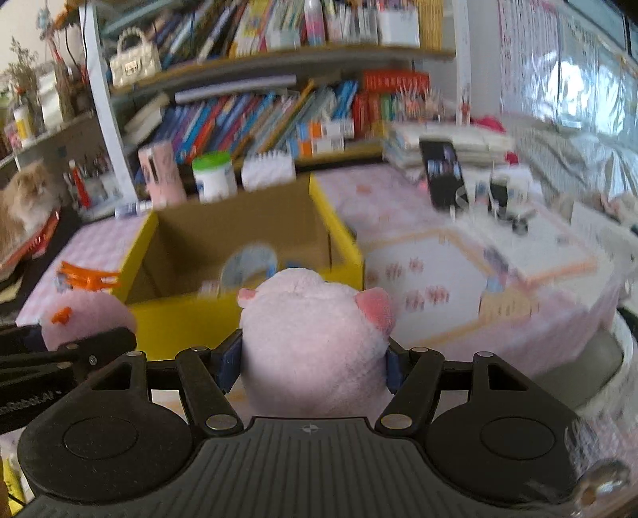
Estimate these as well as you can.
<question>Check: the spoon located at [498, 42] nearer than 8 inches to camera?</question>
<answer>I can't find the spoon in this picture.</answer>
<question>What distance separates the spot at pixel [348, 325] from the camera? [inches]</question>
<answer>4.1 inches</answer>
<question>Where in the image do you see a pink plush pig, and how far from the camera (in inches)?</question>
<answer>[315, 338], 4.1 inches</answer>
